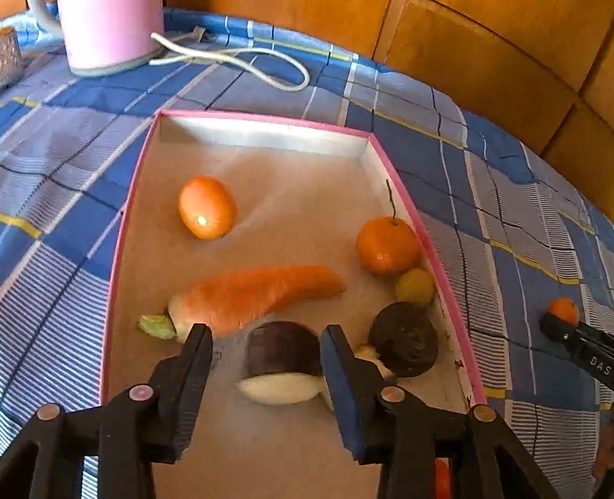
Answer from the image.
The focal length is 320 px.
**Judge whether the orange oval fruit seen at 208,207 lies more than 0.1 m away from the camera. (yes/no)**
Yes.

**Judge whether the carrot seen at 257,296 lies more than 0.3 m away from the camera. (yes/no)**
No.

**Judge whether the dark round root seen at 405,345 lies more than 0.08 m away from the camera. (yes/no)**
Yes.

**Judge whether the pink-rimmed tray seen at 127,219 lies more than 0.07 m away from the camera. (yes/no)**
Yes.

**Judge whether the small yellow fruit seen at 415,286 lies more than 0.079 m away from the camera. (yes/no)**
Yes.

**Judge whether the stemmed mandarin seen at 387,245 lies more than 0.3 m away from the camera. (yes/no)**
No.

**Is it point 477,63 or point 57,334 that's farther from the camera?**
Point 477,63.

